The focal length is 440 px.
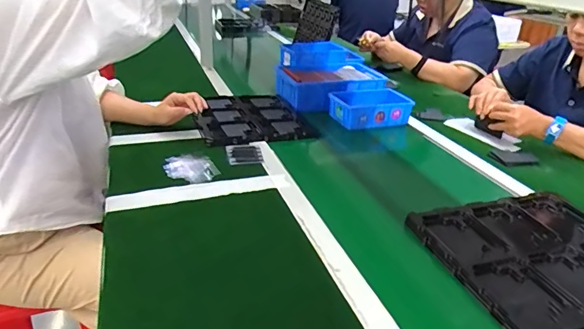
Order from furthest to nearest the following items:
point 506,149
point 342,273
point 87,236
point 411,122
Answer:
point 411,122, point 506,149, point 87,236, point 342,273

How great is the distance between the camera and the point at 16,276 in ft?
2.694

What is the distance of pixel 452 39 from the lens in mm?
1634

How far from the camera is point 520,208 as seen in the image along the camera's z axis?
78.8 cm

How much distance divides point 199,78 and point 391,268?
76.1 cm

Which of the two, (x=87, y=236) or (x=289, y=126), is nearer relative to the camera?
(x=87, y=236)

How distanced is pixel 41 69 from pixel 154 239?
0.355m

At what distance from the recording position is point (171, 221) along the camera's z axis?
2.400 feet

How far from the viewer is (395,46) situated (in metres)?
1.576

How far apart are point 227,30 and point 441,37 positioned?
1.052m

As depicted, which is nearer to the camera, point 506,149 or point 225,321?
point 225,321

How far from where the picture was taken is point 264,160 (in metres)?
0.914

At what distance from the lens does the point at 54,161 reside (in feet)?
3.033

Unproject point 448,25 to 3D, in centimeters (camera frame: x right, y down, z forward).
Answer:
(60.1, -53.6, 168.0)

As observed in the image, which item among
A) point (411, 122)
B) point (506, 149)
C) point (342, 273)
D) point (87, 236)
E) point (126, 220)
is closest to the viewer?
point (342, 273)

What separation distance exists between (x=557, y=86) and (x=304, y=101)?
730 millimetres

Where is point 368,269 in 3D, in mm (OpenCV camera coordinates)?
(177, 242, 1007)

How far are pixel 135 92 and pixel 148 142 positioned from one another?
361 millimetres

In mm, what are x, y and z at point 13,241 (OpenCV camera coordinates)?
(-537, 148, 842)

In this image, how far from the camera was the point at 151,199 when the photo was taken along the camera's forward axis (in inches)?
30.74

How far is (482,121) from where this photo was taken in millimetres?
1144

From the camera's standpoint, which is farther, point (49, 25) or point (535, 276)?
point (49, 25)

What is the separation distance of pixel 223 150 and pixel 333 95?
1.345 ft
